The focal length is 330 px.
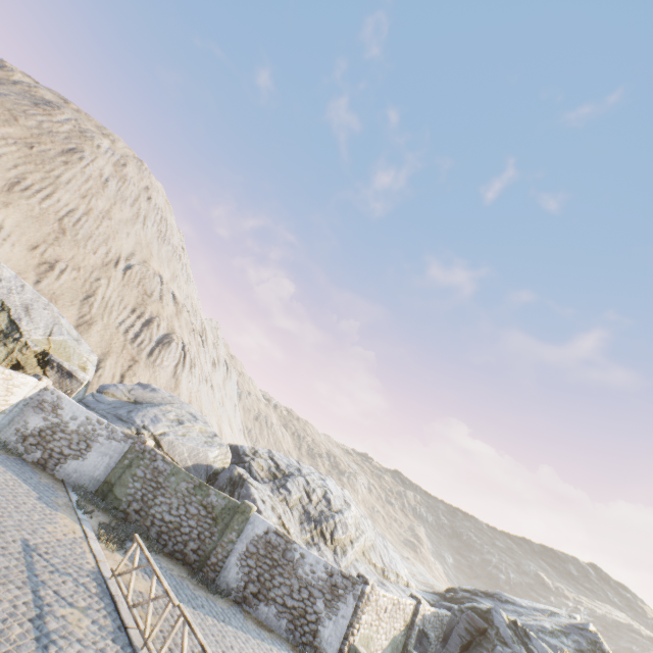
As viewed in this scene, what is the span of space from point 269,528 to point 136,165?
3354 inches

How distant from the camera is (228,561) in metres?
13.9

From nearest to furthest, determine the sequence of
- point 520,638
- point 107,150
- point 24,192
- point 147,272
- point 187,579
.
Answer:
1. point 187,579
2. point 520,638
3. point 24,192
4. point 147,272
5. point 107,150

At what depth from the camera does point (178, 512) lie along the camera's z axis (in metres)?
14.8

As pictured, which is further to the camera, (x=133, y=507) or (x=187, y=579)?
(x=133, y=507)

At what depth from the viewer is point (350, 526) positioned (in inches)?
909

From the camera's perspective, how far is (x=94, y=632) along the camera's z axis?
25.4 feet

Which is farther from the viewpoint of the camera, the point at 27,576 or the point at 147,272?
the point at 147,272

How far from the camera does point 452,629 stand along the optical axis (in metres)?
19.8

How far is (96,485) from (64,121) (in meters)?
70.8

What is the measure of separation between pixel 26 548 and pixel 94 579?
2061 mm

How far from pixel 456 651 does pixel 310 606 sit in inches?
444

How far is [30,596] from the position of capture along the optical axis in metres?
7.68

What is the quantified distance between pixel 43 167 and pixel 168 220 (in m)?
33.5

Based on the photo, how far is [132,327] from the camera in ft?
143

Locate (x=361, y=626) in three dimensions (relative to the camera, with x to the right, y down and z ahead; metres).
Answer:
(1.42, 12.08, 13.12)

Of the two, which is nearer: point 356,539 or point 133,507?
point 133,507

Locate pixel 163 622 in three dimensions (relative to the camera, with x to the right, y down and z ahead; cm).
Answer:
(-474, 862, 950)

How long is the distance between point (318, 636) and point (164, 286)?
58.0 meters

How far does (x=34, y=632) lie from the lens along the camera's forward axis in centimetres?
684

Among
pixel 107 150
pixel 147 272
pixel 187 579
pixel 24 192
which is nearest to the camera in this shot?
pixel 187 579

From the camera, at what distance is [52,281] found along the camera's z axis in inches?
1465

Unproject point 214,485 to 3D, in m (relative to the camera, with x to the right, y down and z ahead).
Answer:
(-6.11, 8.67, 17.84)
